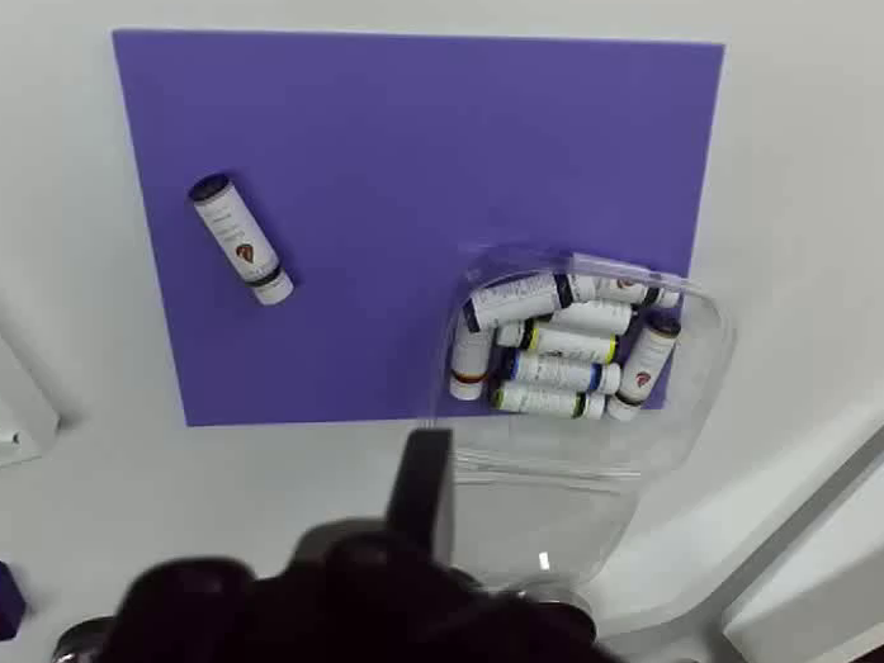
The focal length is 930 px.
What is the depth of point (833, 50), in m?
0.535
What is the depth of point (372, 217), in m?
0.549
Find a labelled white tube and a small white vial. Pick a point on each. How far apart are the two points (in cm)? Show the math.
Labelled white tube: at (520, 398), depth ≈ 61.1 cm
Small white vial: at (216, 198), depth ≈ 50.6 cm
Gap across the image ≈ 19.9 cm
Depth gap = 61.1 - 50.6 = 10.5 cm
Distance = √(gap across the image² + depth gap²) = √(19.9² + 10.5²) = 22.5 cm
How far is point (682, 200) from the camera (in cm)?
57.7
